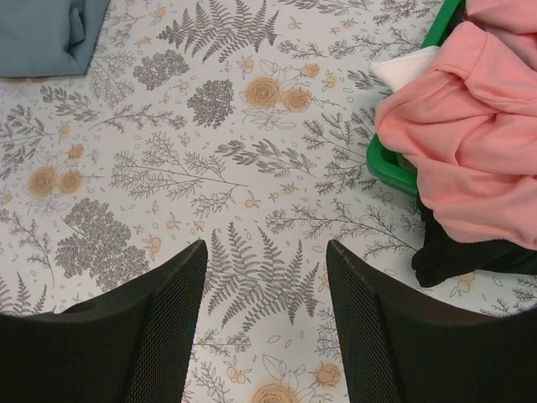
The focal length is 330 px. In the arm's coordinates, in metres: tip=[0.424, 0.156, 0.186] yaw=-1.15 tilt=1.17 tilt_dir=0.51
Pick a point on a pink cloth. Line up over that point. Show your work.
Pink cloth: pixel (461, 122)
Spot straight below the gripper: (304, 276)
Error right in the image ≈ 0.115 m
Error up in the image ≈ 0.088 m
Image right, in the arm's axes = (cos(yaw), sin(yaw)) = (cos(-1.15), sin(-1.15)) = (0.408, -0.913)
Image up, in the arm's axes = (-sin(yaw), cos(yaw)) = (0.913, 0.408)
Move = error right * image right + error up * image up = 0.115 * (0.408, -0.913) + 0.088 * (0.913, 0.408) = (0.127, -0.069) m
New position = tip + move = (0.424, 0.156) + (0.127, -0.069) = (0.551, 0.087) m
Length of the move = sqrt(0.127^2 + (-0.069)^2) = 0.145 m
Lined up before moving (within 0.02 m)? 0.145 >= 0.02, so no
